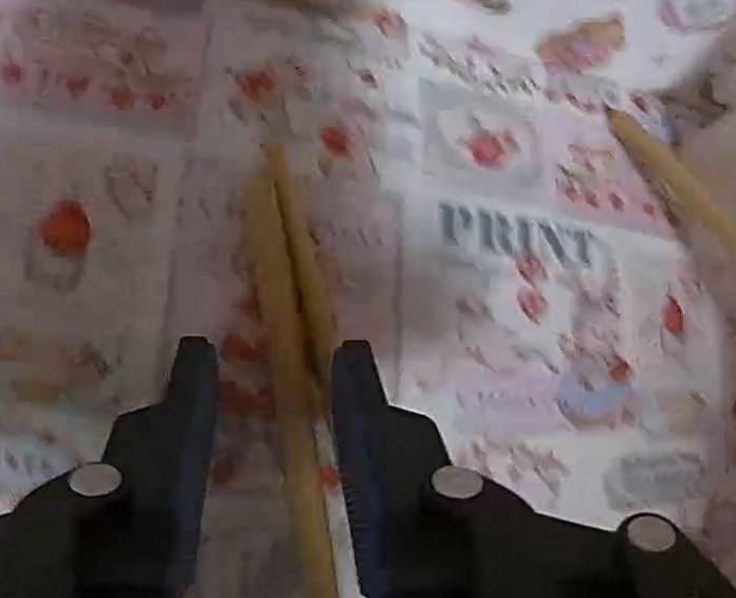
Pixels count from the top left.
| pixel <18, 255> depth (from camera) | 12.0 centimetres. |
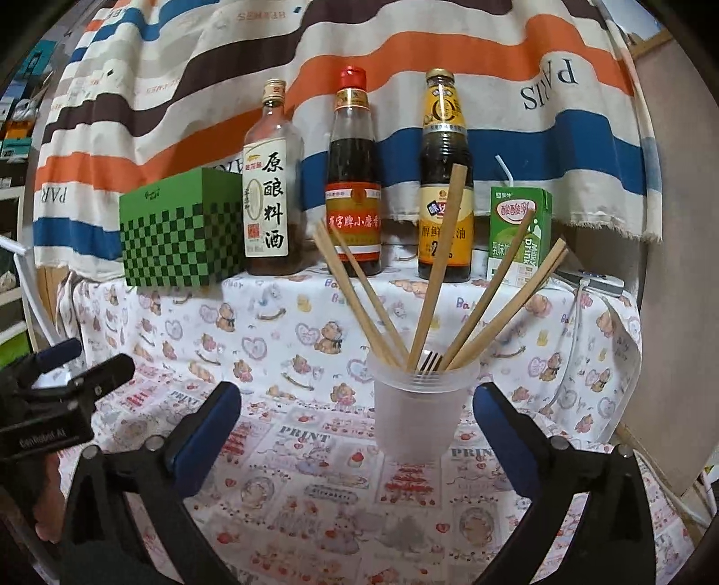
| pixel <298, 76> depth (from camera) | 27.3 centimetres. |
